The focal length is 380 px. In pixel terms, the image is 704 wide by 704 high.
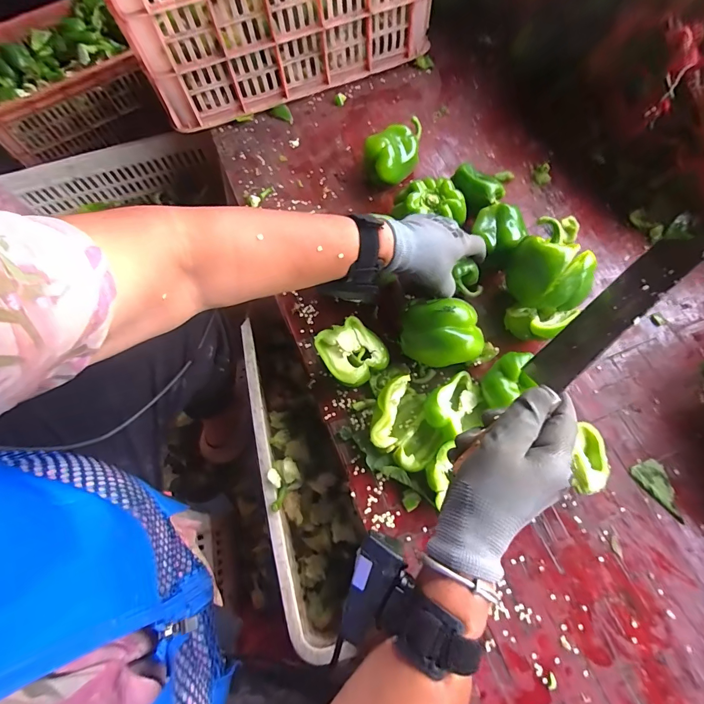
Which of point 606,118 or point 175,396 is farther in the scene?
point 606,118

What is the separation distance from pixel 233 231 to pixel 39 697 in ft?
0.950

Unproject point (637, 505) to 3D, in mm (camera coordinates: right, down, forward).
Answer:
(312, 168, 411)

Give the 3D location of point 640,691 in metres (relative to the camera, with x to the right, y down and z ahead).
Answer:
(0.273, 0.321, 0.356)

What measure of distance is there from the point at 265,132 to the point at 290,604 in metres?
0.728

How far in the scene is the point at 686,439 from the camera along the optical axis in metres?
0.430

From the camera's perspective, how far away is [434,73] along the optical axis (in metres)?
0.688

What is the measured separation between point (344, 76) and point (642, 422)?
714 millimetres

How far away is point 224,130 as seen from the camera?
25.99 inches

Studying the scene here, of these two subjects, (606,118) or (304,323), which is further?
(606,118)

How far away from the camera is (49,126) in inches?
34.99

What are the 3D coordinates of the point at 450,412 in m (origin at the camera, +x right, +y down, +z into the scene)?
(0.109, 0.067, 0.416)

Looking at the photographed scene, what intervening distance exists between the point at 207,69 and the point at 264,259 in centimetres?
47.1

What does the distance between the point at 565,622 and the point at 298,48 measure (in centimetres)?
84.8

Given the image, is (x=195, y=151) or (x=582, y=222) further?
(x=195, y=151)

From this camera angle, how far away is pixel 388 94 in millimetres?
673

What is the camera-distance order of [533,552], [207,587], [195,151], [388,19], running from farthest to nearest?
[195,151]
[388,19]
[533,552]
[207,587]

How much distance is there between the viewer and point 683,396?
45.2 centimetres

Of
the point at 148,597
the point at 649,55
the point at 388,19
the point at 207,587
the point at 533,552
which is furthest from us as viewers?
the point at 388,19

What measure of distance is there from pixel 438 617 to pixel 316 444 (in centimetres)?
32.2

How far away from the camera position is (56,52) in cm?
91.0

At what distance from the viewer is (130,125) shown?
37.89 inches

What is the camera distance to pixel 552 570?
39.3cm
